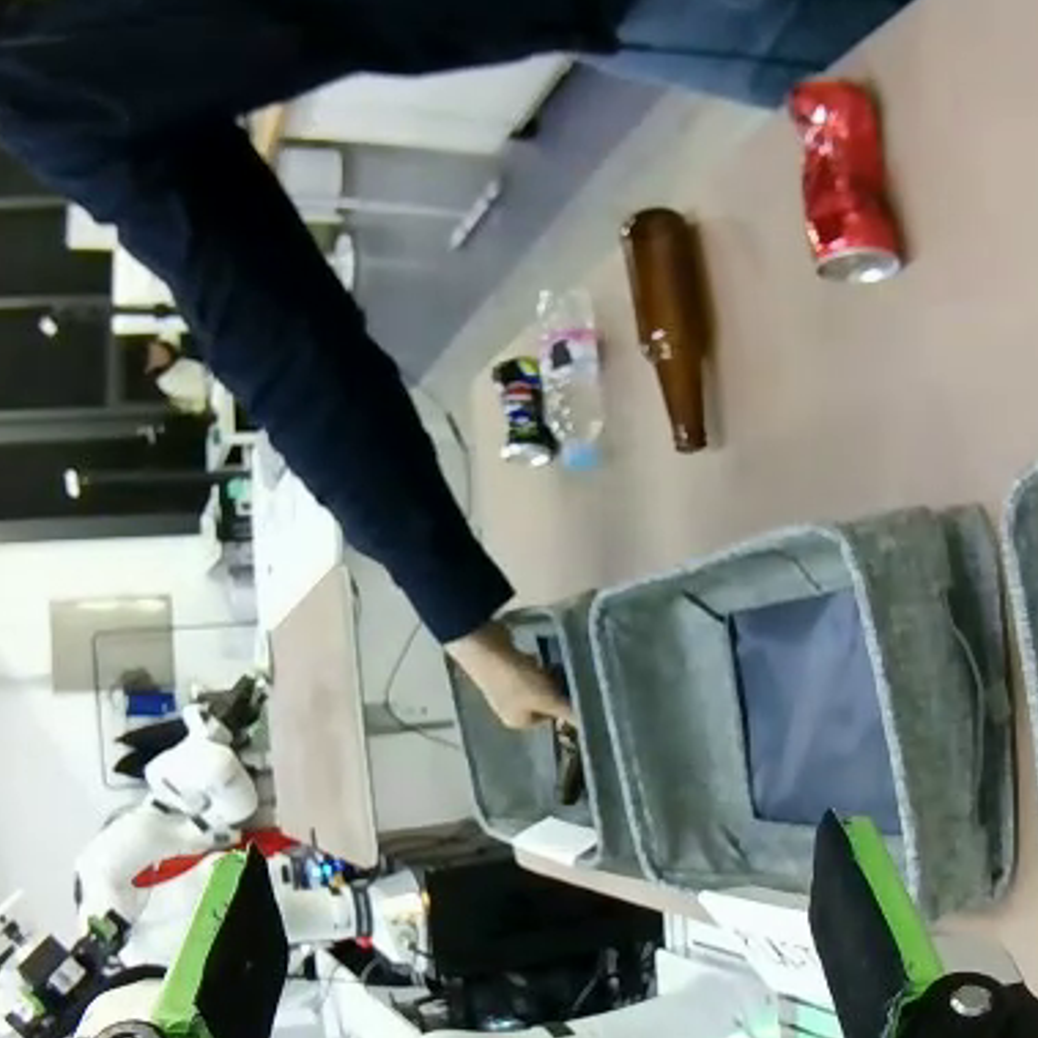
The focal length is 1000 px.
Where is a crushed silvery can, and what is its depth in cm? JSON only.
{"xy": [516, 412], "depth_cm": 100.6}
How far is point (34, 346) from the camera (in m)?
5.260
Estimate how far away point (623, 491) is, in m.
0.890
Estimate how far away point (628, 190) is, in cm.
244.2
